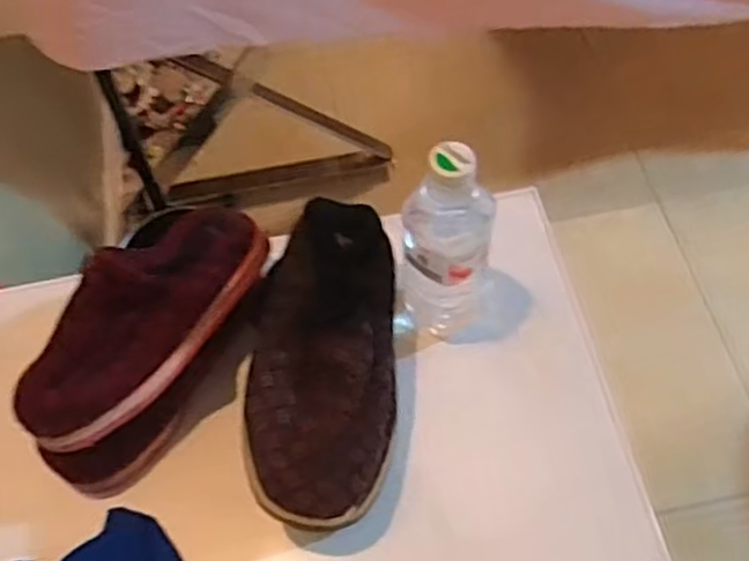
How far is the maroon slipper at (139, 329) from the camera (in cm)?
64.8
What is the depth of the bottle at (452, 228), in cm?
65.0
